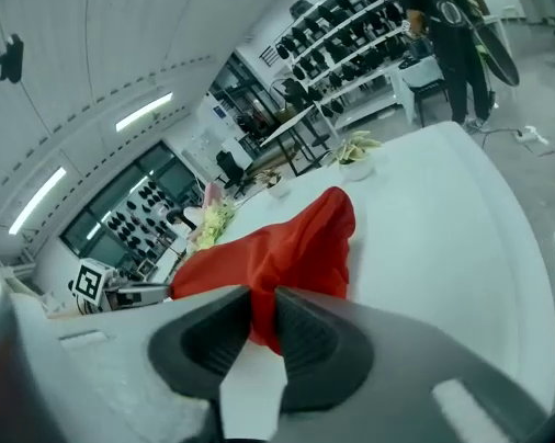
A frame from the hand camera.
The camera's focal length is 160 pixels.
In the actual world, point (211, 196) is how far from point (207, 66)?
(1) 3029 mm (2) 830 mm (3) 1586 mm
1
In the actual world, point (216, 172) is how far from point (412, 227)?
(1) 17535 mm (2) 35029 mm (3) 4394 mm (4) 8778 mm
3
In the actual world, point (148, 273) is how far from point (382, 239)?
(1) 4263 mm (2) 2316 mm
1
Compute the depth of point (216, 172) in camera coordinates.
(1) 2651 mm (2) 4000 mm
2
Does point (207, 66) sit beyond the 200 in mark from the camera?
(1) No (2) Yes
1
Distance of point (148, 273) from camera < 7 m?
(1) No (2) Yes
2
